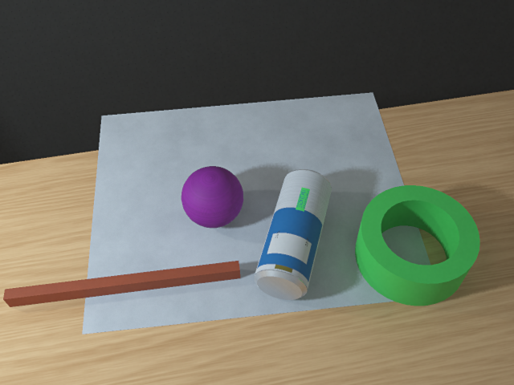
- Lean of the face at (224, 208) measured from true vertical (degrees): 27
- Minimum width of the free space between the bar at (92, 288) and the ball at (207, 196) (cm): 4.1
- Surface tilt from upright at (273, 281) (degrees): 0
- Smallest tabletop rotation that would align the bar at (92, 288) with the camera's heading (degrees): 84
